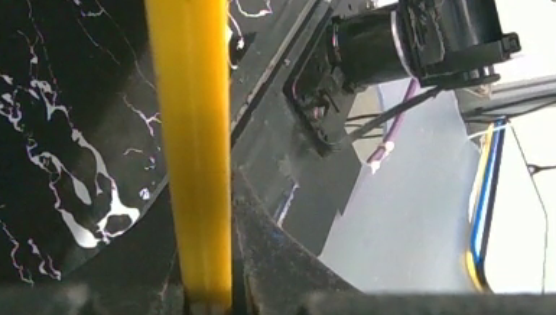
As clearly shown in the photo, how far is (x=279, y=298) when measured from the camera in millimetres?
77

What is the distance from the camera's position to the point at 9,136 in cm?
26.2

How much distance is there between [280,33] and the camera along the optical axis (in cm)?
47.8

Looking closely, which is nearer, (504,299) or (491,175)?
(504,299)

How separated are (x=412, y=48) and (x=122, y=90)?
24.1 cm

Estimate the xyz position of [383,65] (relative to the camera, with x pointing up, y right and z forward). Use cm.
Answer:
(7.4, 8.3, 50.4)

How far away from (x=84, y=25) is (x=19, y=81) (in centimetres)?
5.3

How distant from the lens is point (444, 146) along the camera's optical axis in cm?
75.4

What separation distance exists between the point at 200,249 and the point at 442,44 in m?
0.408

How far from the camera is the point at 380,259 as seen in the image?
56.3cm

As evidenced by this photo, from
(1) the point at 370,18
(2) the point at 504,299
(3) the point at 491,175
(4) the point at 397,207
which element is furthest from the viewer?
(3) the point at 491,175

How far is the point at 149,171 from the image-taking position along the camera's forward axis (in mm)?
334

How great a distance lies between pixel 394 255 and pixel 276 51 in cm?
23.2

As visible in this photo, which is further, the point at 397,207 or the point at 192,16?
the point at 397,207

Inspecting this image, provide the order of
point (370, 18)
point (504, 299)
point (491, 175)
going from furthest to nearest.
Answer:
point (491, 175) → point (370, 18) → point (504, 299)

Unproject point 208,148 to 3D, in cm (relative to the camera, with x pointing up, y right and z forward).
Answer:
(0.1, -0.7, 6.0)

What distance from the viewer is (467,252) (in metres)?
0.766

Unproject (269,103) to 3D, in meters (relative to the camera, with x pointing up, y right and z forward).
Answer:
(0.039, -0.007, 0.447)

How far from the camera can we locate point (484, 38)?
44.0cm

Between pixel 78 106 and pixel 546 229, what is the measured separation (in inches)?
36.44

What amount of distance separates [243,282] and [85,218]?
8.98 inches

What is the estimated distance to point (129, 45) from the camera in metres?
0.332
